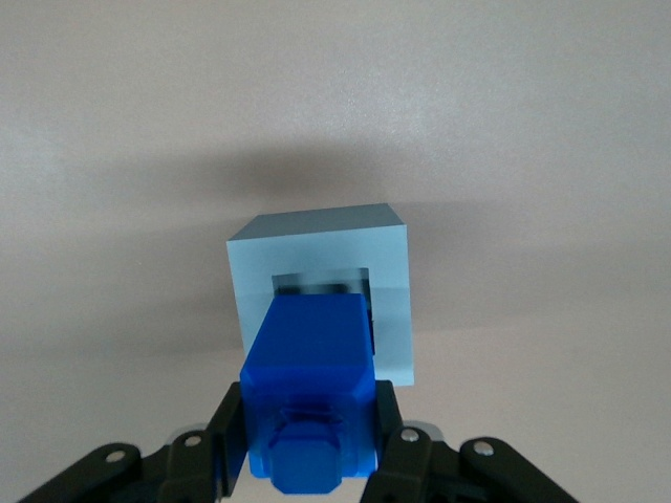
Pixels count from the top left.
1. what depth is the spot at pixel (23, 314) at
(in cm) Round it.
It's 29 cm away.
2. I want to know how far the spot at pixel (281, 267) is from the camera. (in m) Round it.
Looks like 0.20 m.
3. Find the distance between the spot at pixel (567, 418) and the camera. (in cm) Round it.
Maybe 32 cm.
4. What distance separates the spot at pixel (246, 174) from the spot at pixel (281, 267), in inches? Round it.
It's about 4 in.
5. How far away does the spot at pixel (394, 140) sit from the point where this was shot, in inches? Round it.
The spot at pixel (394, 140) sits about 10 in away.
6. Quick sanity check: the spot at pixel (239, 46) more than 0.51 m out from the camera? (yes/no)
No
